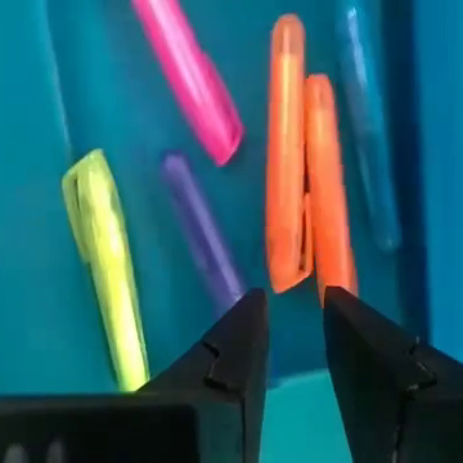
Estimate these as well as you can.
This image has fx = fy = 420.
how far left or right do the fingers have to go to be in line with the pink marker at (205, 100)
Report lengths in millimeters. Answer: 27 to the left
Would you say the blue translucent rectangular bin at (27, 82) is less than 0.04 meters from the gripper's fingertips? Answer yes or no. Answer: No.
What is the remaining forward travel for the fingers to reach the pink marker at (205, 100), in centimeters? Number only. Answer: 3.8
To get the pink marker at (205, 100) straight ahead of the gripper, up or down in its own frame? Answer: up
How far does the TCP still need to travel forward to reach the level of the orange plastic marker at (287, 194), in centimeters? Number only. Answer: 3.1
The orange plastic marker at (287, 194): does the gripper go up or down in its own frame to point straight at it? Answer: up
